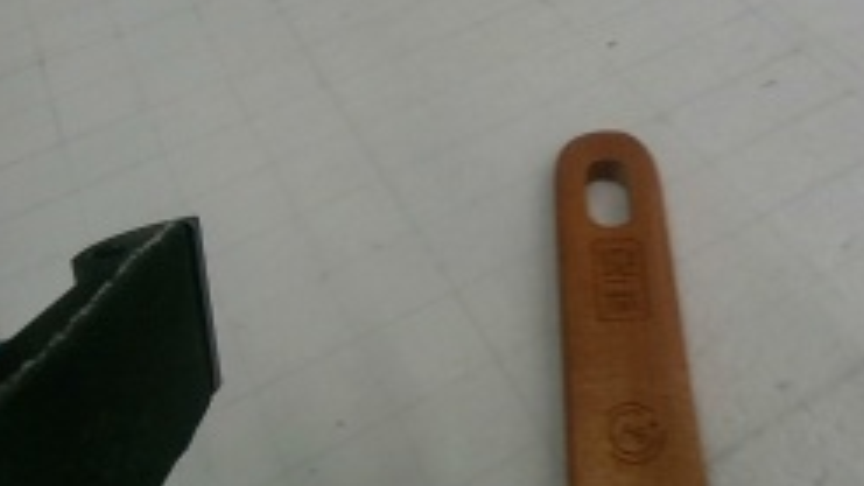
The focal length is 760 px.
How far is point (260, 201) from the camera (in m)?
0.19
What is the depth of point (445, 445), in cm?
15.0
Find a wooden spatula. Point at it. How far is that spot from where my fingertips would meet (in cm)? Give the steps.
Where the fingertips would meet: at (546, 260), depth ≈ 11.2 cm
Wooden spatula: at (627, 393), depth ≈ 14.6 cm
Forward = object depth - fingertip depth = 14.6 - 11.2 = 3.4 cm
Right of the fingertips ≈ 1.8 cm
Down from the fingertips ≈ 2.8 cm
Total distance = √(forward² + right² + down²) = √(3.4² + 1.8² + 2.8²) = 4.8 cm
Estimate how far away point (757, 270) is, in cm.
16.7
